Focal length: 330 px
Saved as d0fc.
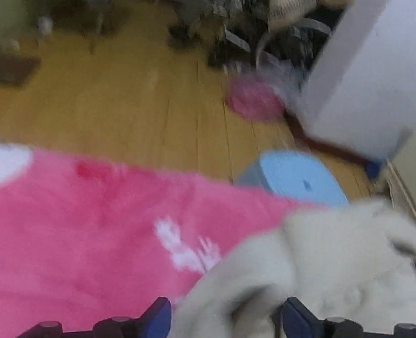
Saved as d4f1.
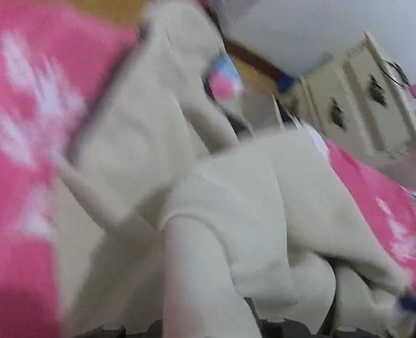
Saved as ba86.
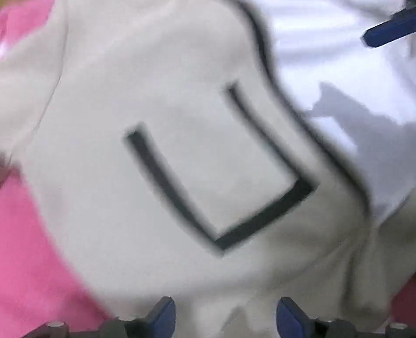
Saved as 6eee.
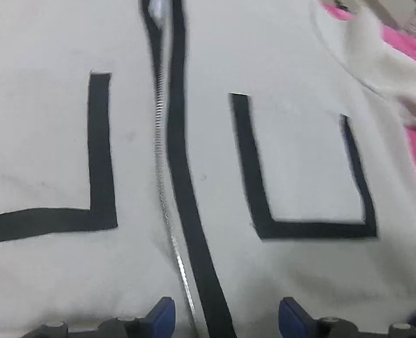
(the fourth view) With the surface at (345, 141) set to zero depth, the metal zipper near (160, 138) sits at -2.3 inches.
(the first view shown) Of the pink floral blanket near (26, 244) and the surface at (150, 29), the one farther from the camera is the surface at (150, 29).
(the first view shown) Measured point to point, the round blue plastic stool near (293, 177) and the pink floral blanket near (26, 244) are 28.6 inches apart.
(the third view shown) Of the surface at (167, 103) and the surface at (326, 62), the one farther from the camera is the surface at (326, 62).
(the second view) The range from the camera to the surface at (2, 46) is 8.8 inches.
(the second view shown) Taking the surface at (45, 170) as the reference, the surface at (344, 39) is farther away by 43.9 inches.
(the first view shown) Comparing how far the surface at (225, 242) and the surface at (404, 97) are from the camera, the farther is the surface at (404, 97).
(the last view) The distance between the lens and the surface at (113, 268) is 6.7 inches.
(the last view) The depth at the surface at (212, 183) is 8.5 inches.
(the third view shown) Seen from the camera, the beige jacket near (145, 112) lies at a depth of 11.3 inches.
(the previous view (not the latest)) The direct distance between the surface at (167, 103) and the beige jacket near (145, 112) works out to 0.9 inches.
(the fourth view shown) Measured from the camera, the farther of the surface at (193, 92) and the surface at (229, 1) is the surface at (229, 1).
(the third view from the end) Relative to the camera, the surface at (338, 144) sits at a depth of 44.6 inches.
